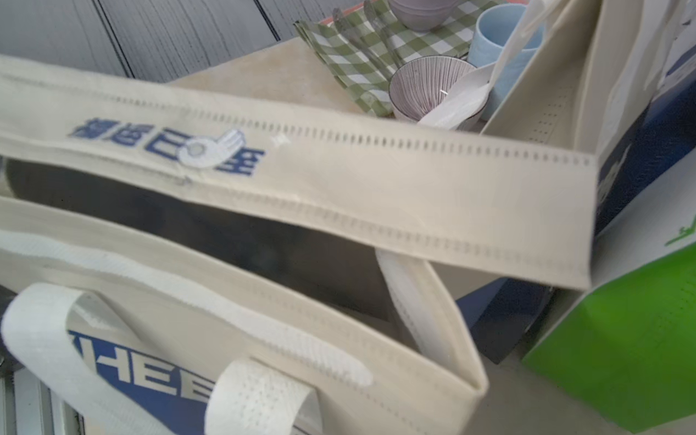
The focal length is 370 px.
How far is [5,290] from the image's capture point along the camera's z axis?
160 mm

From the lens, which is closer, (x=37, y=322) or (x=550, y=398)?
(x=37, y=322)

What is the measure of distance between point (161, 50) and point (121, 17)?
0.056 m

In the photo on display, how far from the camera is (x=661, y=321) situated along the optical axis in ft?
0.610

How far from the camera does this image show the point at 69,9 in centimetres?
53.6

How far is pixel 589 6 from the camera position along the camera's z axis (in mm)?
123

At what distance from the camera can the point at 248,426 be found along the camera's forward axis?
3.65 inches

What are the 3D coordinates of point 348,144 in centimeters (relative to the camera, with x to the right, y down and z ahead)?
(0.0, -1.5, 8.8)

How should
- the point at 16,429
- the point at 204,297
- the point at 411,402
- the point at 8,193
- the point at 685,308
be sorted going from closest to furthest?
1. the point at 411,402
2. the point at 204,297
3. the point at 8,193
4. the point at 685,308
5. the point at 16,429

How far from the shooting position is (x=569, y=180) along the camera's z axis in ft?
0.237

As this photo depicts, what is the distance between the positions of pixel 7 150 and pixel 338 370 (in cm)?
10.2

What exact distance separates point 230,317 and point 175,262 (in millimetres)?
18

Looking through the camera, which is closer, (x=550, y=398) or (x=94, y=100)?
(x=94, y=100)

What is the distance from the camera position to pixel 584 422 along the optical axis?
0.892ft

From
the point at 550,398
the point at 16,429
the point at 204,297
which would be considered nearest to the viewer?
the point at 204,297

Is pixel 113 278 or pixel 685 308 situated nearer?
pixel 113 278

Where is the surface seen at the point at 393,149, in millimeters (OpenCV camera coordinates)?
(10, -13, 84)

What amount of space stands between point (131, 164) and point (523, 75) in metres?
0.135

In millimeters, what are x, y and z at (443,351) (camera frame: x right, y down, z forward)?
(20, 26, 73)

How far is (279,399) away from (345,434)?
2.8 cm

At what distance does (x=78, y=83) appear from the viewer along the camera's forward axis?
0.383ft

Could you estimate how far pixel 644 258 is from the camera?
173 millimetres

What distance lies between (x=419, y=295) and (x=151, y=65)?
64.9 centimetres
